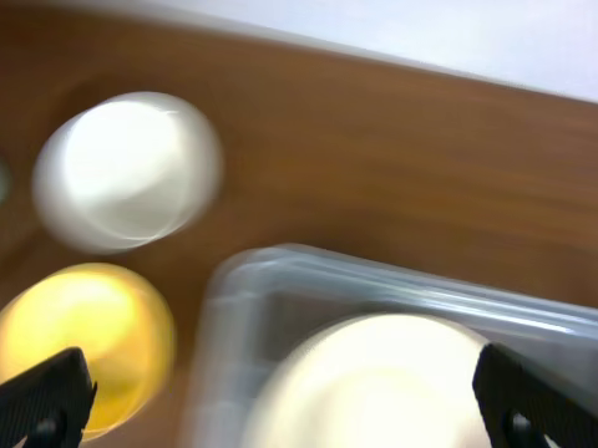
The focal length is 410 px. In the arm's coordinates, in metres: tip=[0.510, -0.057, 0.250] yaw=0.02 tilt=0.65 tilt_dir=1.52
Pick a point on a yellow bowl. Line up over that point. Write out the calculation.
Yellow bowl: pixel (94, 309)
Spot straight below the gripper: (270, 322)
Gap right in the image ≈ -0.149 m
Gap up in the image ≈ 0.009 m
Image right, in the arm's axes = (cos(yaw), sin(yaw)) = (cos(0.02), sin(0.02)) = (1.000, 0.020)
Image up, in the arm's axes = (-sin(yaw), cos(yaw)) = (-0.020, 1.000)
Move = gap right · image right + gap up · image up = -0.149 · (1.000, 0.020) + 0.009 · (-0.020, 1.000) = (-0.149, 0.006) m
Target = tip + move = (0.510, -0.057) + (-0.149, 0.006) = (0.361, -0.051) m
Distance to move = √((-0.149)² + 0.006²) = 0.149 m
Lined up before moving (within 0.02 m)? 0.149 ≥ 0.02, so no
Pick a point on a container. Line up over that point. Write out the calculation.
Container: pixel (288, 290)
Spot straight below the gripper: (270, 322)
Gap right in the image ≈ 0.015 m
Gap up in the image ≈ 0.028 m
Image right, in the arm's axes = (cos(yaw), sin(yaw)) = (cos(0.02), sin(0.02)) = (1.000, 0.020)
Image up, in the arm's axes = (-sin(yaw), cos(yaw)) = (-0.020, 1.000)
Move = gap right · image right + gap up · image up = 0.015 · (1.000, 0.020) + 0.028 · (-0.020, 1.000) = (0.014, 0.028) m
Target = tip + move = (0.510, -0.057) + (0.014, 0.028) = (0.524, -0.029) m
Distance to move = √(0.014² + 0.028²) = 0.031 m
Lined up before moving (within 0.02 m)? 0.031 ≥ 0.02, so no
